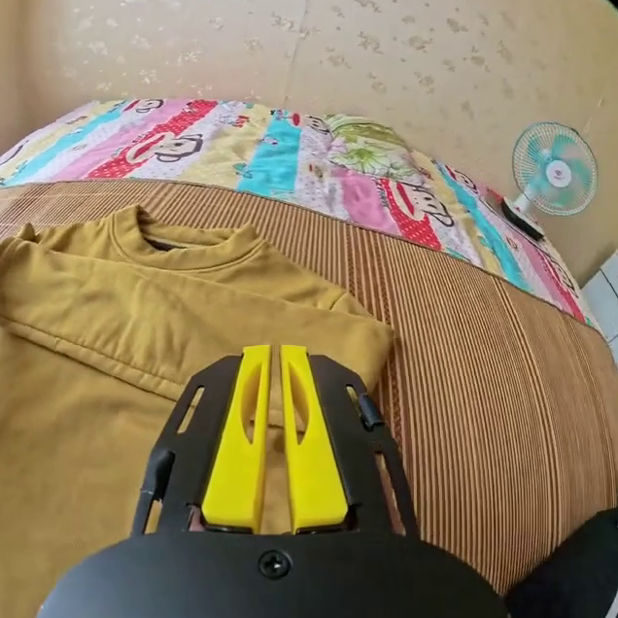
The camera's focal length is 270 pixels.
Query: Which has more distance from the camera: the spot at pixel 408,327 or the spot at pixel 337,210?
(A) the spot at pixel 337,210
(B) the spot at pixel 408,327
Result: A
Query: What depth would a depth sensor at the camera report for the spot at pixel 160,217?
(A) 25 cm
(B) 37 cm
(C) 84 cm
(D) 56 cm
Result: B
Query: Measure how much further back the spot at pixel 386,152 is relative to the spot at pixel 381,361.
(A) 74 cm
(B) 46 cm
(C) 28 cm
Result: B
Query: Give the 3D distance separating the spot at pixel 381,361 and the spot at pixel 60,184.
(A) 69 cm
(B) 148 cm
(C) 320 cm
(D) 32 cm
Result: A
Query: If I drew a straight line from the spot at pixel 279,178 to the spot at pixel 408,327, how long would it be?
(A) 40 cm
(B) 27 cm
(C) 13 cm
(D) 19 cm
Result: A
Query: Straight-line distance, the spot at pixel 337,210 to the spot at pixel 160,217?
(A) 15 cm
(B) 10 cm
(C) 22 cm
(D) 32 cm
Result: D
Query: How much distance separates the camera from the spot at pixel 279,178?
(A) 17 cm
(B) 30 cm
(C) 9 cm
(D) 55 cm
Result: D
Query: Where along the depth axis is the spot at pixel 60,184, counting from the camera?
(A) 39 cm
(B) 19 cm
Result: A
